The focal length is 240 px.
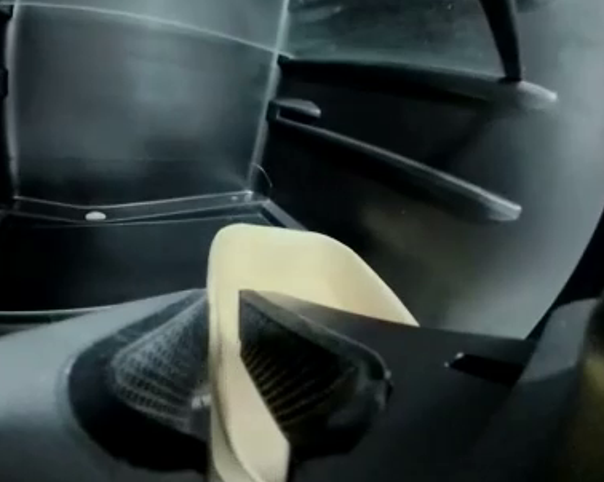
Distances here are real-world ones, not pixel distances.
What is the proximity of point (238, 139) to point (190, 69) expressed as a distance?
106 millimetres

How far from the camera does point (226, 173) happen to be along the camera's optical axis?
0.961ft

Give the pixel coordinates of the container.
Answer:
(290,278)

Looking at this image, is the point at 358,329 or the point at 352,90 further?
the point at 352,90

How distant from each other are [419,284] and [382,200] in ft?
0.249

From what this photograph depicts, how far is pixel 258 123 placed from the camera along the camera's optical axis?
28.1 cm

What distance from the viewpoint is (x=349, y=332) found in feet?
0.258

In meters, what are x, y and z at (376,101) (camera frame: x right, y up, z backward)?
(0.072, 0.118, -0.196)

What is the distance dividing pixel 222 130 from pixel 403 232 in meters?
0.221

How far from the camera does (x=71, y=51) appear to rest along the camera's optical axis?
10.6cm

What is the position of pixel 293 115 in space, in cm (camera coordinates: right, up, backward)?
(-0.4, 14.4, -26.0)

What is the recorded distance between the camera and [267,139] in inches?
11.62

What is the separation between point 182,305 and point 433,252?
0.599 ft

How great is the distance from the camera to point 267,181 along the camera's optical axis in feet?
1.018

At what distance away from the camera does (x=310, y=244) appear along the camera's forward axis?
0.620ft

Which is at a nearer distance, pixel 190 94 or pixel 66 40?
pixel 66 40

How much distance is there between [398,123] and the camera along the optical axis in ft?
0.621

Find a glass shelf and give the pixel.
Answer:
(130, 230)
